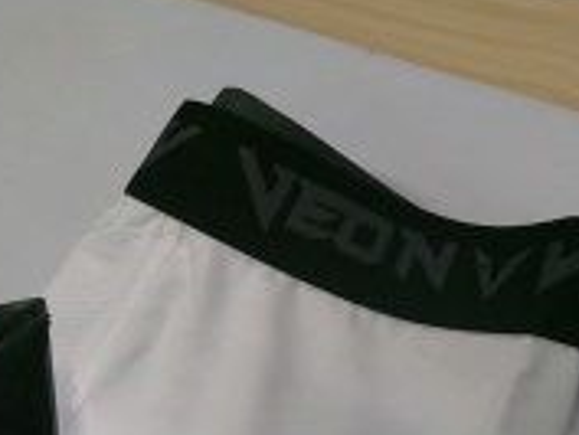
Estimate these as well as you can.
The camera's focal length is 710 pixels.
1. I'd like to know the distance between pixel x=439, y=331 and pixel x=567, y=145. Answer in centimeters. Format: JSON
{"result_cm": 9.8}
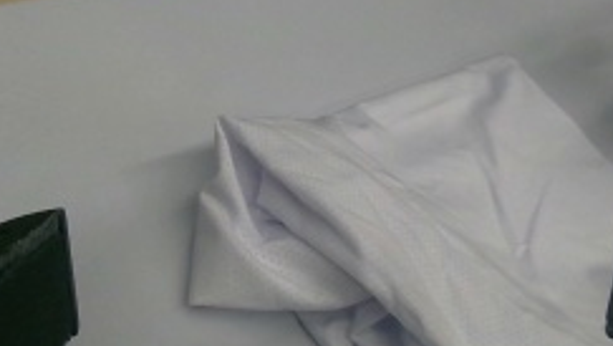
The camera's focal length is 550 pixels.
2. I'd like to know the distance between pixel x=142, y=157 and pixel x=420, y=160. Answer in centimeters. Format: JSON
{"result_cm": 12.9}
